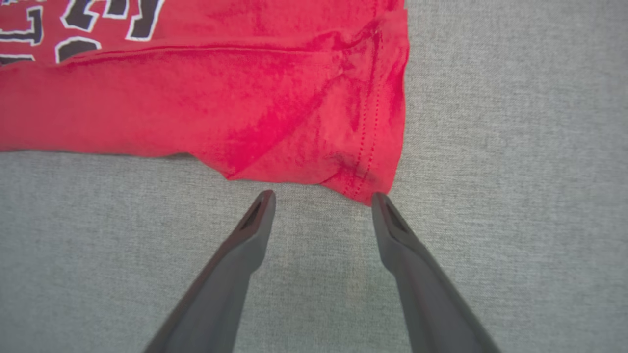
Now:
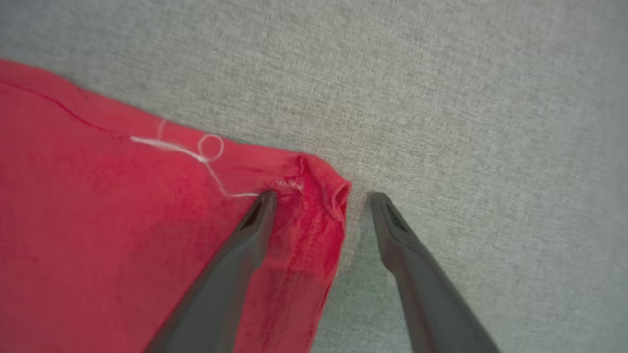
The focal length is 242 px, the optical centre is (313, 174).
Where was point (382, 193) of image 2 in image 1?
moved
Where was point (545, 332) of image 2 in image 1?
out of view
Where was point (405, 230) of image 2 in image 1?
on the gripper
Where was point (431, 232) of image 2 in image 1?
[548, 13]
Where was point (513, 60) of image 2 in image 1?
out of view
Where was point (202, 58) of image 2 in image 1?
out of view
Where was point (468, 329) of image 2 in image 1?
on the gripper
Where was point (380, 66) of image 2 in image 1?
out of view
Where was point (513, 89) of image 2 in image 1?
out of view
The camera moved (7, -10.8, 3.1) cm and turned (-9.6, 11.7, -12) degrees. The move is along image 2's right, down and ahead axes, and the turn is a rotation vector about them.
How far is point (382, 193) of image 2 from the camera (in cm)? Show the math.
Same point in image 1: it moved, so can't triangulate
Depth by eye ~ 9.7 cm
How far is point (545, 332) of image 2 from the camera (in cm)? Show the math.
Same point in image 1: out of view, so can't triangulate
Depth by eye ~ 11.8 cm
